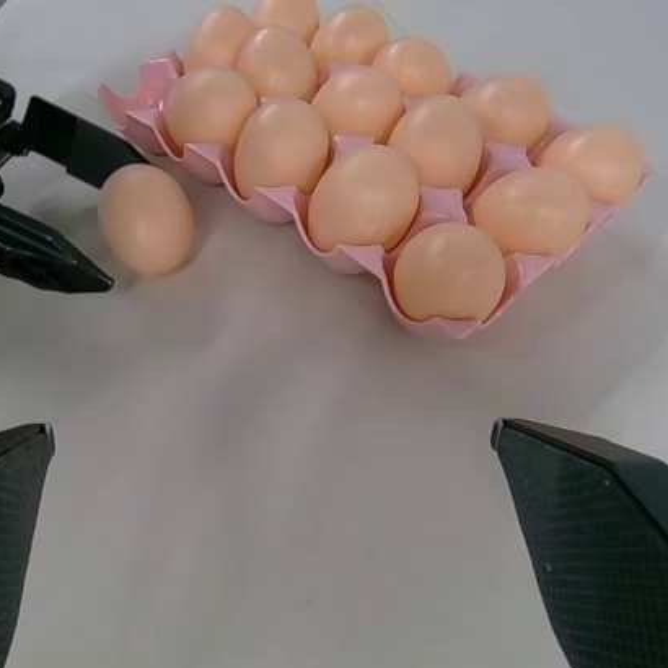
Q1. In the wrist camera image, does the pink egg carton near (339,254) need to be moved right or left to be at the matching peach-orange loose egg?
A1. left

Q2. Is the matching peach-orange loose egg thinner than 51 millimeters in width? Write 1 for yes and 0 for no.
A2. 1

